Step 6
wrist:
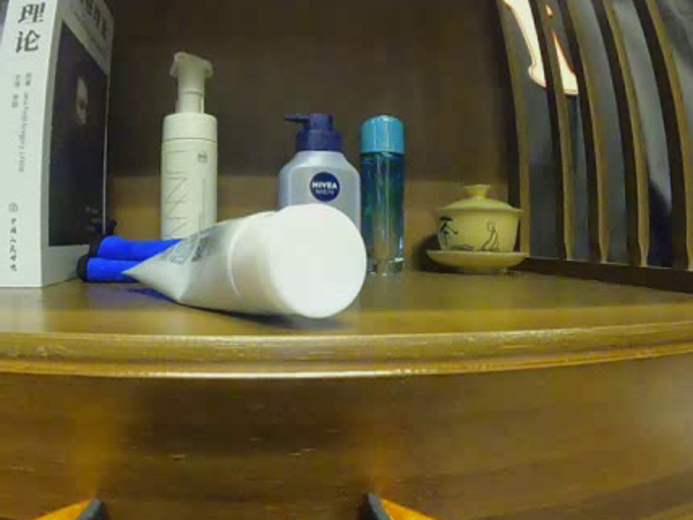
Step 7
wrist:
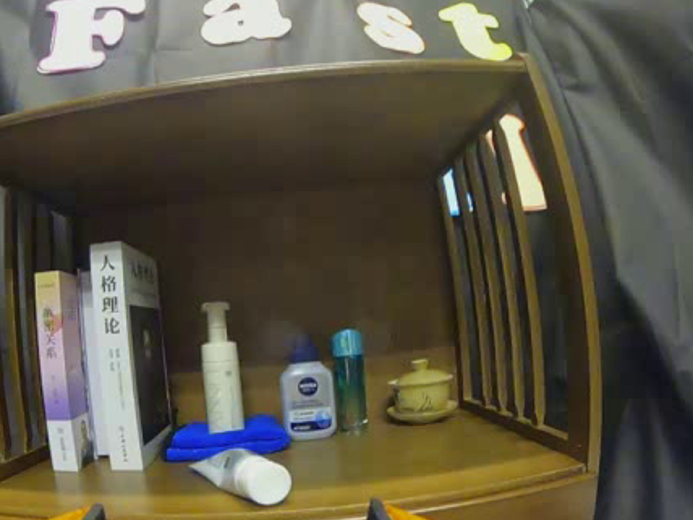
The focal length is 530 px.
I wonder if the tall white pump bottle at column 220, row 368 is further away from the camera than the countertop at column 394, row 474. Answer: yes
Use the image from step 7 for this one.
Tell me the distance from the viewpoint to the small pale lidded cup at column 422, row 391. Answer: 60.3 centimetres
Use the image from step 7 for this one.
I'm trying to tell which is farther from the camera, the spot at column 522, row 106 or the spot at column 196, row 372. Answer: the spot at column 196, row 372
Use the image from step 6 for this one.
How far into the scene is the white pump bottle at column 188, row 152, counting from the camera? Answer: 36.6 centimetres
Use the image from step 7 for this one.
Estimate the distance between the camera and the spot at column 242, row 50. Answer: 130.4 centimetres
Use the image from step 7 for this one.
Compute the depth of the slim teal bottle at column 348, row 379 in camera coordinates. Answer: 60.1 centimetres
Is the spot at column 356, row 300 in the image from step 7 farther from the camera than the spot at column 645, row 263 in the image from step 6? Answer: yes
